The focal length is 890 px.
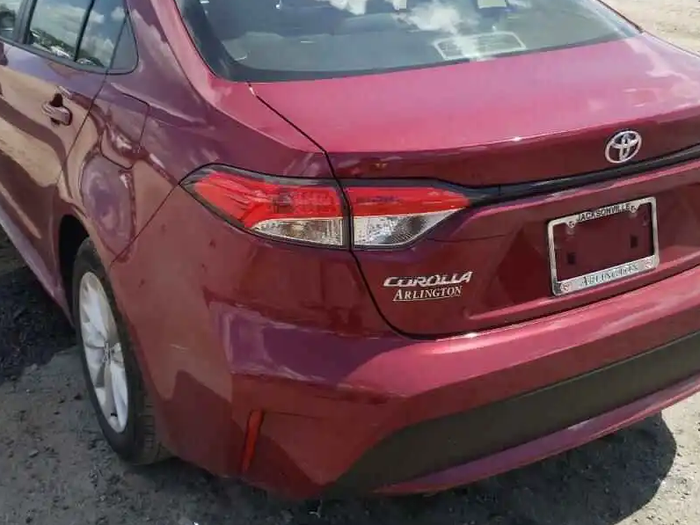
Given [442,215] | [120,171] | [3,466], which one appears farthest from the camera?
[3,466]

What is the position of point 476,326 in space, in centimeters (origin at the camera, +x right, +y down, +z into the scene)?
(29, 15, 210)

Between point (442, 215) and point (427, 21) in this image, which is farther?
point (427, 21)

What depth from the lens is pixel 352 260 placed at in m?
1.99

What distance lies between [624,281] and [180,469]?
5.08ft

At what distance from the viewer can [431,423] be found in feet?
6.79

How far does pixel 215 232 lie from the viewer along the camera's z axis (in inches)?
82.4

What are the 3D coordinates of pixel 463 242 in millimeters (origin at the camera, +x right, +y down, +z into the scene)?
(254, -46, 2006)

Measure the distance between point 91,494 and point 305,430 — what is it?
1071 millimetres

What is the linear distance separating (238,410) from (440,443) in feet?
1.59

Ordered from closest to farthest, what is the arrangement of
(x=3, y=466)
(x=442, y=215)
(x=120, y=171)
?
(x=442, y=215)
(x=120, y=171)
(x=3, y=466)

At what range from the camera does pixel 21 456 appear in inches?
119

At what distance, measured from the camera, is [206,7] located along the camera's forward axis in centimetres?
252

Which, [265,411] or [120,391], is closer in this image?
[265,411]

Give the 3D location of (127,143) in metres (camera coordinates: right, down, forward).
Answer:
(-0.62, -0.33, 2.45)

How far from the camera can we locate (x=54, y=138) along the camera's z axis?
3015 millimetres

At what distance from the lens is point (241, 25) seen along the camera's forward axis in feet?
8.18

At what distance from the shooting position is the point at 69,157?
9.40 feet

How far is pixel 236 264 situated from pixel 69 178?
1.07 meters

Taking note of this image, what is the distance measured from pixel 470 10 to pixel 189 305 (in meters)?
1.32

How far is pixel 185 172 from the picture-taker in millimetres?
2181

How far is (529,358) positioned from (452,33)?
1021 mm

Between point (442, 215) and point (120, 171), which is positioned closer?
point (442, 215)
